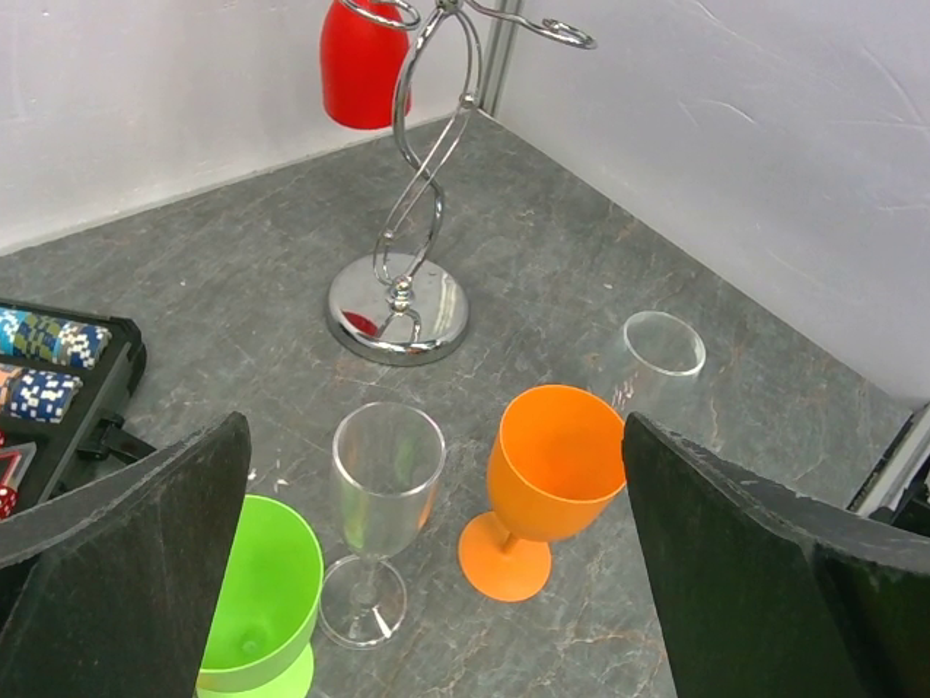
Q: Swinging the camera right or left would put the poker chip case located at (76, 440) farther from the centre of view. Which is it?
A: Right.
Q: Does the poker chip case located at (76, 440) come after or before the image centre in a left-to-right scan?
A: Before.
